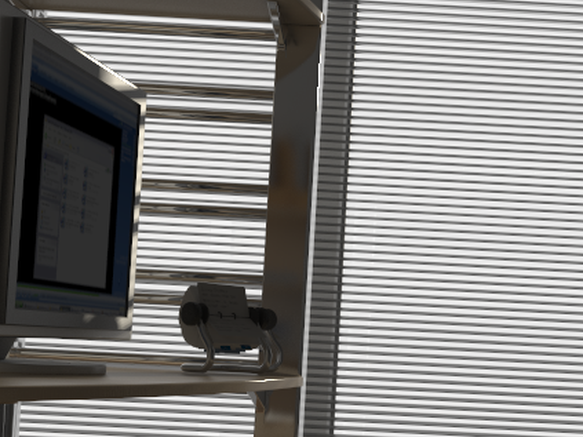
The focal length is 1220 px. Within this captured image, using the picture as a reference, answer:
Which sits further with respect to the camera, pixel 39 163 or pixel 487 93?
pixel 487 93

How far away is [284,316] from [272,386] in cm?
25

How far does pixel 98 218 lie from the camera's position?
66.5 inches

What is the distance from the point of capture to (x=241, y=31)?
2.07 m

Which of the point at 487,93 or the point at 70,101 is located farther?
the point at 487,93

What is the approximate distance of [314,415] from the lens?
2.97 m

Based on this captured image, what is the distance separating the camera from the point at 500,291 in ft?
9.38

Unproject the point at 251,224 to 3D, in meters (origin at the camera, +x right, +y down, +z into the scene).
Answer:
(-0.10, 0.01, 3.06)

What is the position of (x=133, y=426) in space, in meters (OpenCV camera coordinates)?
(-0.37, 0.49, 2.92)

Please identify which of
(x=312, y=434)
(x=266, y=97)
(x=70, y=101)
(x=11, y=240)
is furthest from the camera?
(x=312, y=434)

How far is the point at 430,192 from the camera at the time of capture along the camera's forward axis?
3023mm

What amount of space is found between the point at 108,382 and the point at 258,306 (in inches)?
25.7

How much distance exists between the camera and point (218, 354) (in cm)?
291

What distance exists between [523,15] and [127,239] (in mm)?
1575

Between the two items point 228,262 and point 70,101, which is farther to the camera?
point 228,262

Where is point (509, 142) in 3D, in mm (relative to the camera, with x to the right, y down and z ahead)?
(517, -182, 2886)

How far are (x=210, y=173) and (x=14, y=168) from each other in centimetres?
167

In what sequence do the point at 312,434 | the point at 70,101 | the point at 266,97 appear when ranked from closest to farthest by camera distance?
the point at 70,101 < the point at 266,97 < the point at 312,434

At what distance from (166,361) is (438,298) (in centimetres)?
101

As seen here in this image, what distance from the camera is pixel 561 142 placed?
3.00m

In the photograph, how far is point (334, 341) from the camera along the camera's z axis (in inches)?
114

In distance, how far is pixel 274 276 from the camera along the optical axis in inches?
78.5

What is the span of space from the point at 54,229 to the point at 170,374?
31 centimetres
